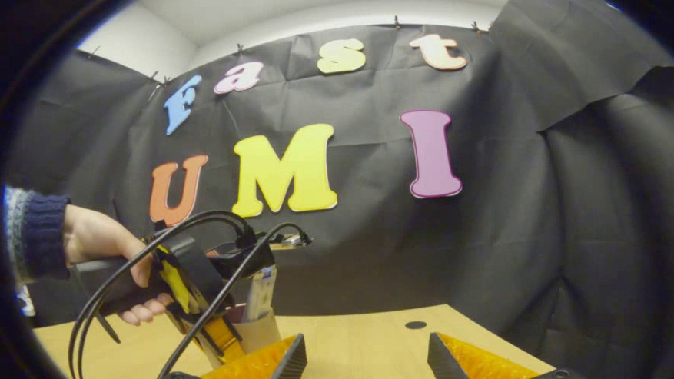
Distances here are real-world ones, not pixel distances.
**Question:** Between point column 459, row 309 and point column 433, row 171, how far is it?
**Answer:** Approx. 0.463 meters.

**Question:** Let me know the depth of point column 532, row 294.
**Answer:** Approx. 0.492 meters.

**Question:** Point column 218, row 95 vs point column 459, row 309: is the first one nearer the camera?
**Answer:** No.

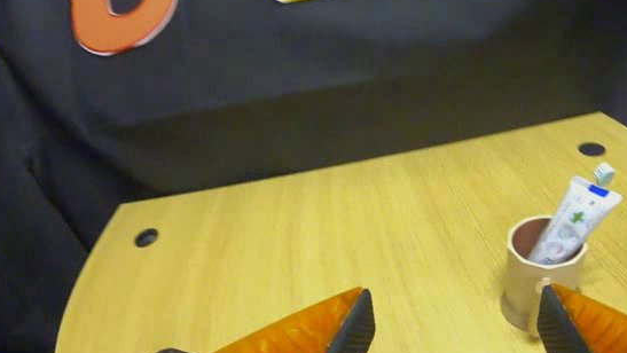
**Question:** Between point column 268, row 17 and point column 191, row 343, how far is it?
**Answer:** Approx. 0.441 meters.

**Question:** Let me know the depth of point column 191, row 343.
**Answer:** Approx. 0.369 meters.

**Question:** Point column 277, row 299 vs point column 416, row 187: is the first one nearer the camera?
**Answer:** Yes.

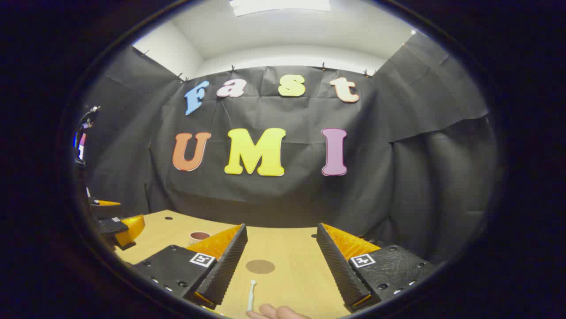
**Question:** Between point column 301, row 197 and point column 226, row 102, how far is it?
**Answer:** Approx. 0.923 meters.

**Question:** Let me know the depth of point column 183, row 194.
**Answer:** Approx. 0.756 meters.

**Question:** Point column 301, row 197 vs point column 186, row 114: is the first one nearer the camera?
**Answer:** Yes.

